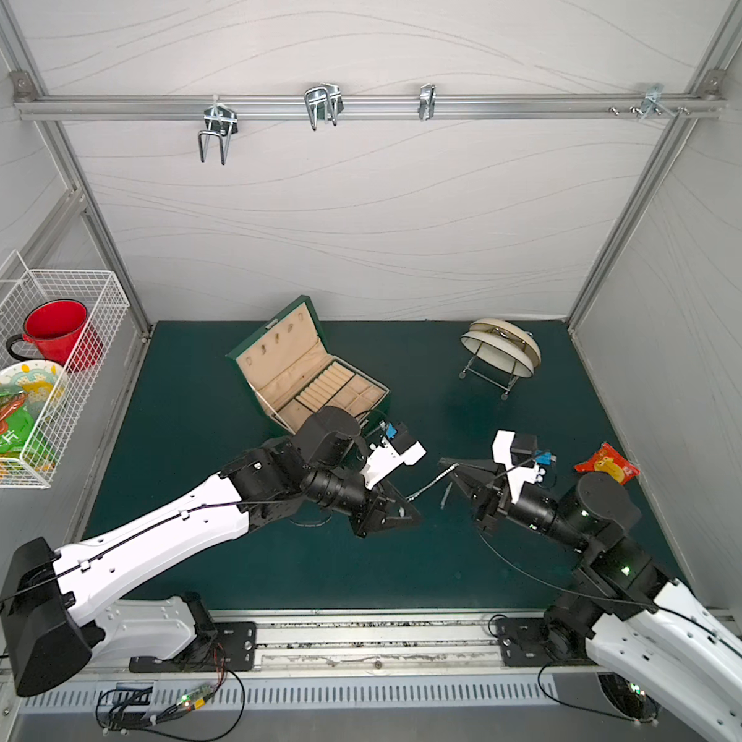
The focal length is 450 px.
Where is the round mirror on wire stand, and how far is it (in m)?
(504, 353), 0.942 m
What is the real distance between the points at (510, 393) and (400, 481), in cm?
54.7
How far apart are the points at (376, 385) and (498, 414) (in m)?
0.306
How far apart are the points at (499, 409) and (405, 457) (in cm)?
55.3
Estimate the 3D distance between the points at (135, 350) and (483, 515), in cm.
101.3
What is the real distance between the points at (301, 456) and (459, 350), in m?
0.657
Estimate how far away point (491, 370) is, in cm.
110.6
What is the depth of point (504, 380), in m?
1.087
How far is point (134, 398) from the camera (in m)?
1.082
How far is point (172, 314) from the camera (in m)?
1.238
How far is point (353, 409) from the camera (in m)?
1.010
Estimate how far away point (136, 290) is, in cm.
116.6
